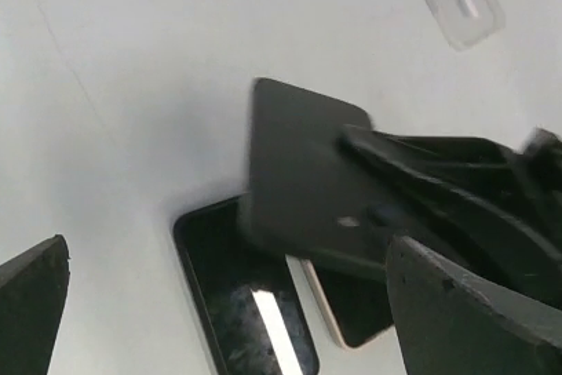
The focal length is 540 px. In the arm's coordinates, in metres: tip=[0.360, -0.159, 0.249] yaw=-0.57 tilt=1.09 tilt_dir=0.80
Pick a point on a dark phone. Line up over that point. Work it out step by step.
Dark phone: pixel (244, 291)
Spot straight below the gripper: (106, 269)
Gap right in the picture ~ 0.098 m
Gap up in the picture ~ -0.016 m
Picture right, in the arm's axes = (cos(yaw), sin(yaw)) = (cos(-0.57), sin(-0.57)) = (0.842, -0.540)
Picture up, in the arm's axes = (-sin(yaw), cos(yaw)) = (0.540, 0.842)
Move = gap right * picture right + gap up * picture up = 0.098 * (0.842, -0.540) + (-0.016) * (0.540, 0.842) = (0.074, -0.066) m
Target = tip + move = (0.360, -0.159) + (0.074, -0.066) = (0.434, -0.225) m
Distance to move = sqrt(0.074**2 + (-0.066)**2) = 0.099 m
Lined up to begin with (within 0.02 m)? 0.099 >= 0.02, so no
